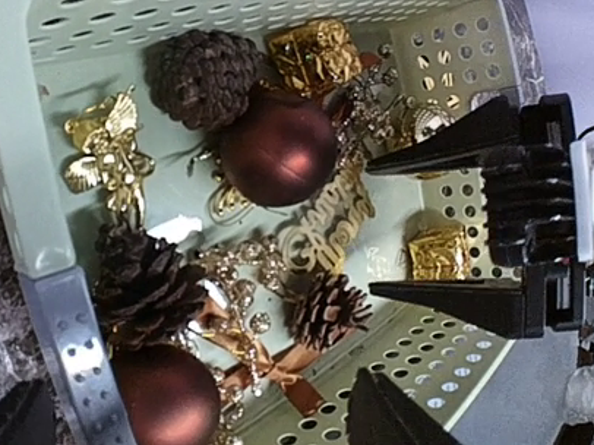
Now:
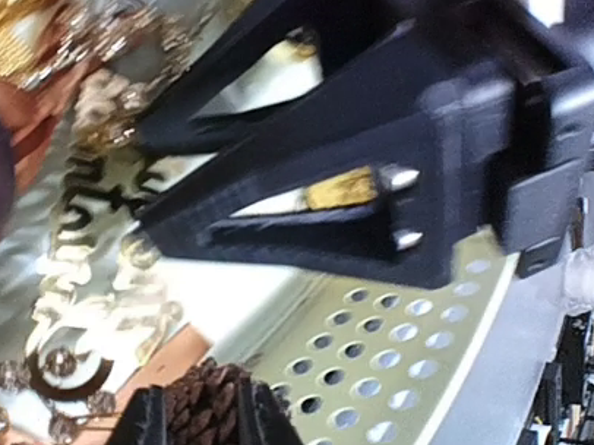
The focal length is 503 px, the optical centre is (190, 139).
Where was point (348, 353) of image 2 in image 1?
[423, 350]
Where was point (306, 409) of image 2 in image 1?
[396, 378]
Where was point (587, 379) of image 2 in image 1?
out of view
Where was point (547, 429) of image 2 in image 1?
out of view
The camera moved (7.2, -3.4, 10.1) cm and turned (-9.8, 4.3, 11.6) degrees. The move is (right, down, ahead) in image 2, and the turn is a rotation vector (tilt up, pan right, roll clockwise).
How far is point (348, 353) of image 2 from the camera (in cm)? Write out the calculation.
Same point in image 1: (423, 350)
Lens distortion: too large to triangulate
Depth ≈ 17.9 cm
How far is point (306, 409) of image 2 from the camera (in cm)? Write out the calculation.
Same point in image 1: (396, 378)
Lens distortion: too large to triangulate
Depth ≈ 16.2 cm
